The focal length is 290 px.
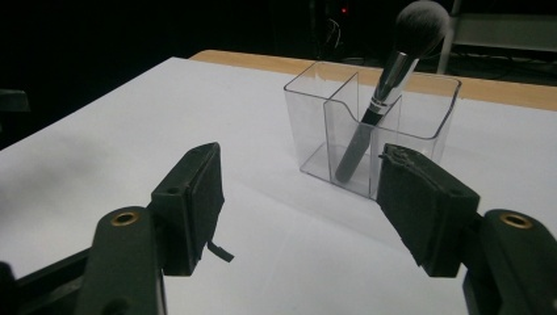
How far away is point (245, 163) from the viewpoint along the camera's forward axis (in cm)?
34.1

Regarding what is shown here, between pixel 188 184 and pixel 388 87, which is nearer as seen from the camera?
pixel 188 184

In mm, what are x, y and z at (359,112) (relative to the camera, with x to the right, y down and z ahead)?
(81, -45, 283)

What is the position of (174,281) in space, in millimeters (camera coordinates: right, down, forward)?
(-88, 106, 242)

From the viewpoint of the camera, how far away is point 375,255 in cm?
22.8

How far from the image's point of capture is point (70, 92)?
98.9 centimetres

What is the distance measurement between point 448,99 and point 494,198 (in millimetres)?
100

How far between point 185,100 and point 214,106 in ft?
0.225

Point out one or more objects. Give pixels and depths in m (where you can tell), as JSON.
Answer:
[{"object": "makeup brush", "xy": [386, 84], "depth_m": 0.229}, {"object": "holder", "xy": [367, 124]}]

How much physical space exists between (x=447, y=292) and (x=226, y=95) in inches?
15.91

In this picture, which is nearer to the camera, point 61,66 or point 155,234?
point 155,234

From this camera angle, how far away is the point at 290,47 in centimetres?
161.1

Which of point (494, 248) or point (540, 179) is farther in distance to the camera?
point (540, 179)

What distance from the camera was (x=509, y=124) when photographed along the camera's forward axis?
312 mm

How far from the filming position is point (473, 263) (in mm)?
68

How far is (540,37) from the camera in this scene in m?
1.217

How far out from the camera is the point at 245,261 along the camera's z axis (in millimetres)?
244

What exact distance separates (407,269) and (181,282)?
0.599 ft
